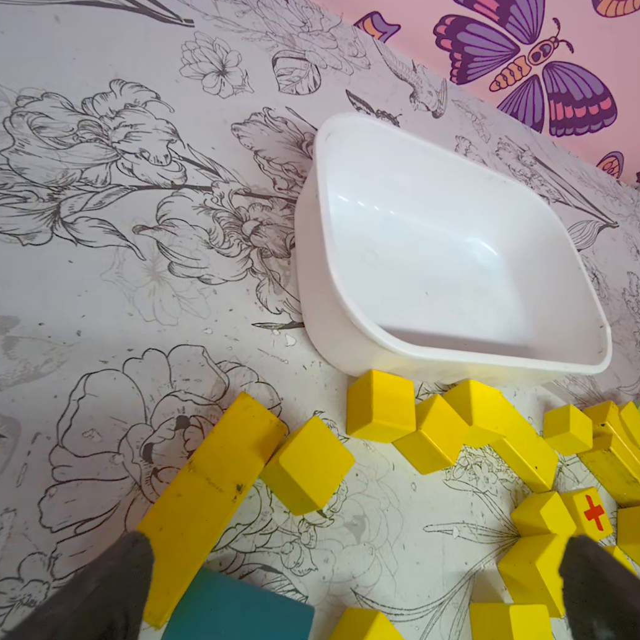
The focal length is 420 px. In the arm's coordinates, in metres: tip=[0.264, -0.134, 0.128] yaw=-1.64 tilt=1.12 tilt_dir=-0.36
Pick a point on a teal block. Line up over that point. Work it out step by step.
Teal block: pixel (235, 634)
Going straight down, the gripper lands at: (231, 582)
Gap right in the image ≈ 0.003 m
Gap up in the image ≈ -0.017 m
Image right, in the arm's axes = (cos(yaw), sin(yaw)) = (cos(-1.64), sin(-1.64)) = (-0.069, -0.998)
Image up, in the arm's axes = (-sin(yaw), cos(yaw)) = (0.998, -0.069)
Move = gap right × image right + gap up × image up = 0.003 × (-0.069, -0.998) + (-0.017) × (0.998, -0.069) = (-0.017, -0.002) m
Target = tip + move = (0.264, -0.134) + (-0.017, -0.002) = (0.247, -0.136) m
Distance to move = √((-0.017)² + (-0.002)²) = 0.017 m
Lined up already (within 0.02 m)? 0.017 < 0.02, so yes
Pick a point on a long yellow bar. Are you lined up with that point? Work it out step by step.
Long yellow bar: pixel (209, 492)
Going straight down, the gripper lands at: (231, 582)
Gap right in the image ≈ -0.014 m
Gap up in the image ≈ 0.031 m
Image right, in the arm's axes = (cos(yaw), sin(yaw)) = (cos(-1.64), sin(-1.64)) = (-0.069, -0.998)
Image up, in the arm's axes = (-sin(yaw), cos(yaw)) = (0.998, -0.069)
Move = gap right × image right + gap up × image up = -0.014 × (-0.069, -0.998) + 0.031 × (0.998, -0.069) = (0.032, 0.012) m
Target = tip + move = (0.264, -0.134) + (0.032, 0.012) = (0.296, -0.122) m
Distance to move = √(0.032² + 0.012²) = 0.034 m
Lined up (within 0.02 m)? 0.034 ≥ 0.02, so no
